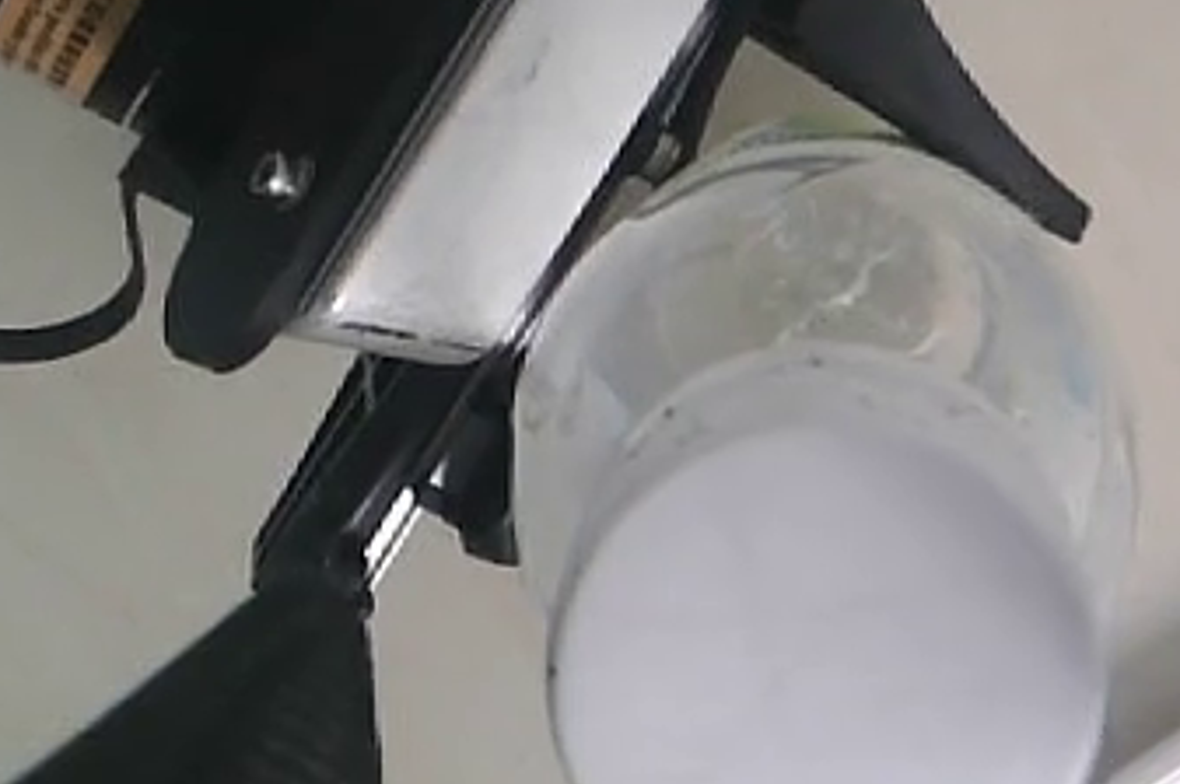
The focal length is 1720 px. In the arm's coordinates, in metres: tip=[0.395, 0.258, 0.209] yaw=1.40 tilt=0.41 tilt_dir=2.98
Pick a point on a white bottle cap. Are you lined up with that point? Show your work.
White bottle cap: pixel (821, 684)
Spot straight below the gripper: (848, 704)
Offset right in the picture: about -0.001 m
Offset up in the picture: about 0.003 m
Picture right, in the arm's axes = (cos(yaw), sin(yaw)) = (cos(1.40), sin(1.40)) = (0.170, 0.985)
Picture up, in the arm's axes = (-sin(yaw), cos(yaw)) = (-0.985, 0.170)
Move = offset right * picture right + offset up * picture up = -0.001 * (0.170, 0.985) + 0.003 * (-0.985, 0.170) = (-0.003, 0.000) m
Target = tip + move = (0.395, 0.258) + (-0.003, 0.000) = (0.392, 0.258) m
Length of the move = sqrt((-0.003)^2 + 0.000^2) = 0.003 m
Lined up (within 0.02 m)? 0.003 < 0.02, so yes
